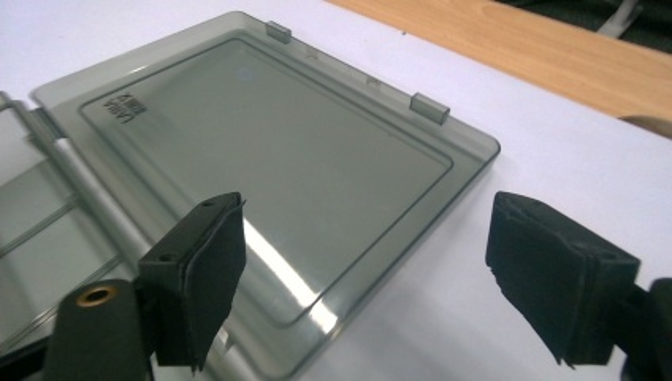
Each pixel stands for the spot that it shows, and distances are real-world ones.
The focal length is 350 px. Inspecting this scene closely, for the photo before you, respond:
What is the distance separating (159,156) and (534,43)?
0.257 metres

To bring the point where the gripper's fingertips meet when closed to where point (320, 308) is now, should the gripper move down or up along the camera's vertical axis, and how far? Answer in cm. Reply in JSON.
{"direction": "down", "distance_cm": 4.0}

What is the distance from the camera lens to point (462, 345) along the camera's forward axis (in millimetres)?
124

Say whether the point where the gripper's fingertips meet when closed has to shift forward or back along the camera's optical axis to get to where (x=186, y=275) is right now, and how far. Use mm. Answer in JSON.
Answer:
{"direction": "back", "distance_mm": 50}

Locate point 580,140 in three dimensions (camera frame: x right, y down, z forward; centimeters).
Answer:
(12.0, -2.5, 16.8)

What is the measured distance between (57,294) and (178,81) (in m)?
0.141

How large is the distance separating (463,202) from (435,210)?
0.045ft

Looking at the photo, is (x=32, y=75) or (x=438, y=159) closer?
(x=438, y=159)

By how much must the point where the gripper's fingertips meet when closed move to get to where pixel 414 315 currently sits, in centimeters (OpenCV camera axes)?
(2.1, 4.1, 1.9)

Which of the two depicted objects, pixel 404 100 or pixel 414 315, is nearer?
pixel 414 315

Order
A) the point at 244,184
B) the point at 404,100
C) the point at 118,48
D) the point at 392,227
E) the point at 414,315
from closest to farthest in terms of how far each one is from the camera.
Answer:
the point at 414,315 < the point at 392,227 < the point at 244,184 < the point at 404,100 < the point at 118,48

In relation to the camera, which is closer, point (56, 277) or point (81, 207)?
point (56, 277)

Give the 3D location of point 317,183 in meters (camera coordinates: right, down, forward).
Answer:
(-0.009, -0.003, 0.169)

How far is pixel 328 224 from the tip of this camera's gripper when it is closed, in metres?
0.046

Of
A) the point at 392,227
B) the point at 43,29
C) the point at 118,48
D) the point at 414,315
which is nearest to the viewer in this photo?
the point at 414,315

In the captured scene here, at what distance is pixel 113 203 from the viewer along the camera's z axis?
17.3 centimetres

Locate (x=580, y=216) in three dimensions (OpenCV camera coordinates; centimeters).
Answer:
(10.5, 1.1, 14.7)

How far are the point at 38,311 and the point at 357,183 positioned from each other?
0.149 meters

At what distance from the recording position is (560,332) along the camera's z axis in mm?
69

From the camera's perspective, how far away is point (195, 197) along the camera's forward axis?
17.2cm

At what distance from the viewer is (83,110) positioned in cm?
21.9

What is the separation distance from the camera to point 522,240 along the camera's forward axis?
8.0 cm

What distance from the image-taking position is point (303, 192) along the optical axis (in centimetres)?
16.7

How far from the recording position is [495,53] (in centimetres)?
23.9

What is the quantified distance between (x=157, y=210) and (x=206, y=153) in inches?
1.55

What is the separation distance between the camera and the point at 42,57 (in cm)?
25.9
